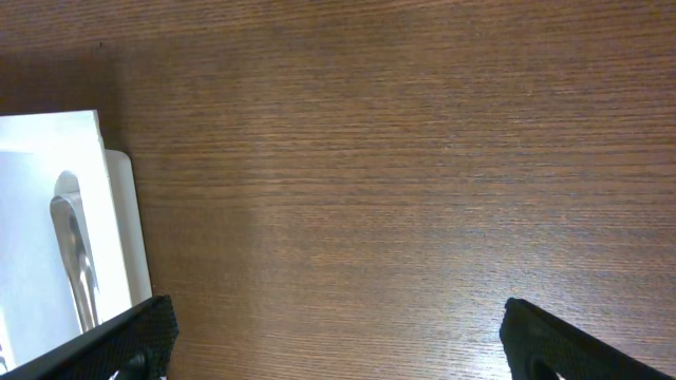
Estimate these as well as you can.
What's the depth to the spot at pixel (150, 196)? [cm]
Approximately 22.3 cm.

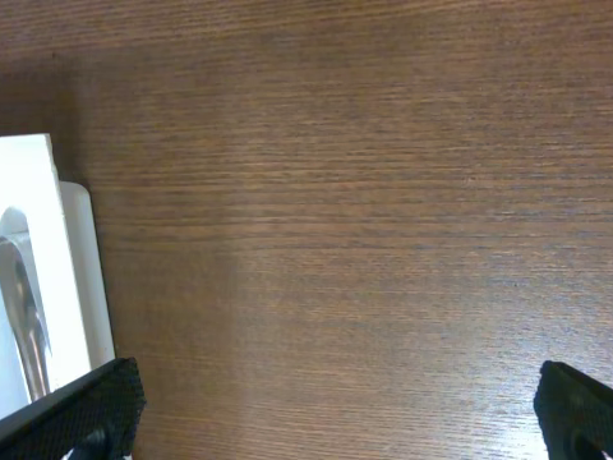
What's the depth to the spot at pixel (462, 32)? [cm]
Approximately 17.1 cm.

